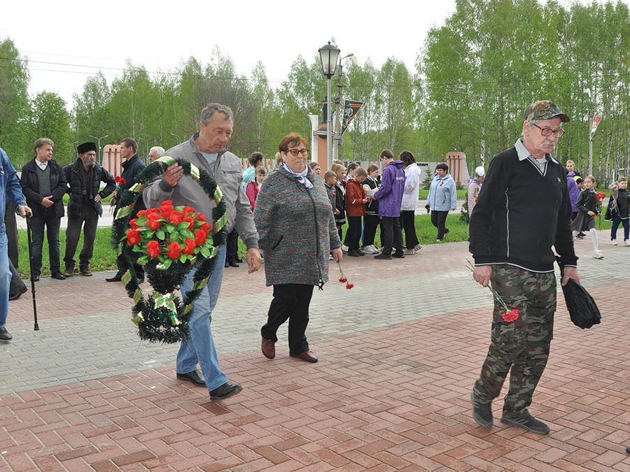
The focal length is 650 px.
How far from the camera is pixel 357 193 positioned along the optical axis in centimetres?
1351

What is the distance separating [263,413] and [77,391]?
5.00 feet

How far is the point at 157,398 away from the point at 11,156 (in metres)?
63.7

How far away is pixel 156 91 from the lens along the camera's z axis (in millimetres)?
69467

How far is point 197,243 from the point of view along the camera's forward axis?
14.7ft

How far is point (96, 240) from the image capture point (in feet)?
45.9

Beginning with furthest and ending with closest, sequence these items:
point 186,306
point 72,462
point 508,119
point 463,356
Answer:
point 508,119, point 463,356, point 186,306, point 72,462

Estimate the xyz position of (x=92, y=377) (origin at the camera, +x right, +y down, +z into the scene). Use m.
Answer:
(-1.83, 1.17, 5.40)

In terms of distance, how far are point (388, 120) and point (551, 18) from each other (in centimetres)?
2376

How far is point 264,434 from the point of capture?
13.8 ft

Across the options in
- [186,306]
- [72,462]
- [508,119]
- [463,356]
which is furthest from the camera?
[508,119]

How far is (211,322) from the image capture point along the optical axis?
758 cm

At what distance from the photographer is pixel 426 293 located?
9616 millimetres

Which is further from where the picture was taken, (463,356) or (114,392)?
(463,356)

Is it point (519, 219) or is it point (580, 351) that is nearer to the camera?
point (519, 219)

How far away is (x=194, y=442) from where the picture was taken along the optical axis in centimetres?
404

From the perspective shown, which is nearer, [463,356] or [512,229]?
[512,229]

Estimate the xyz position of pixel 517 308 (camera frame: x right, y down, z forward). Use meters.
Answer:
(1.27, 0.45, 4.09)

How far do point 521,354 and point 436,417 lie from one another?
30.4 inches

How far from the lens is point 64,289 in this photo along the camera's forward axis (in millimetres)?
9582

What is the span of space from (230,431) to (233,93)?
59.8 metres

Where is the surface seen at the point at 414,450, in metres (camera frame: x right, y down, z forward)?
(0.60, 1.30, 3.95)

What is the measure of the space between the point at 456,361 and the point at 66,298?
18.3ft
